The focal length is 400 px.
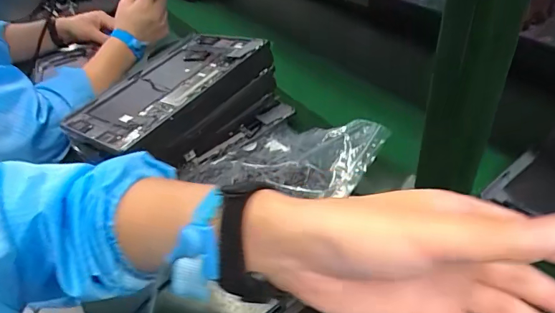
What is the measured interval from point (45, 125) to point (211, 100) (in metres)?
0.247

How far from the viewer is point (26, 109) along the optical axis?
0.546 m

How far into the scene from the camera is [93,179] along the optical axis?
0.291 meters

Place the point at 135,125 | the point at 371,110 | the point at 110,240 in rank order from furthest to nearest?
the point at 371,110, the point at 135,125, the point at 110,240

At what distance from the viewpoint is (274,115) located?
58.2cm

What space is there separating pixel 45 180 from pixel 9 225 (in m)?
0.039

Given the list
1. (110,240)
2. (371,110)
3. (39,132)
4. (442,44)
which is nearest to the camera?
(110,240)

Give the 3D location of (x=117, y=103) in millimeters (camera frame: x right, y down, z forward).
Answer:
(-209, -69, 525)

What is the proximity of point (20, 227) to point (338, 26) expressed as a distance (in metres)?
0.892

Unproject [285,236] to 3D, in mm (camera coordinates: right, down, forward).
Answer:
(4, 38, 193)

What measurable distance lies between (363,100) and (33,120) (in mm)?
512

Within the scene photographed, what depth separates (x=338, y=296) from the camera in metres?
0.193

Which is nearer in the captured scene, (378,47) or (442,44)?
(442,44)

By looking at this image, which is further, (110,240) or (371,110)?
(371,110)

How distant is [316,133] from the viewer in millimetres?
532

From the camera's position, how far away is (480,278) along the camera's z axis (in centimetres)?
20.8

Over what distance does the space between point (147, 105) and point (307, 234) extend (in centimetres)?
37.2

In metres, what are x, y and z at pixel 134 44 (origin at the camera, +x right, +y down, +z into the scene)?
(-0.247, -0.192, 0.695)

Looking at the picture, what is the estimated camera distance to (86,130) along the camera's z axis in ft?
1.621

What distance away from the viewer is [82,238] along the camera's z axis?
28.2 centimetres

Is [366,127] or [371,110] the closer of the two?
[366,127]

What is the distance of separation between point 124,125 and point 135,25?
1.049ft

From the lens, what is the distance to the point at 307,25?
3.534ft
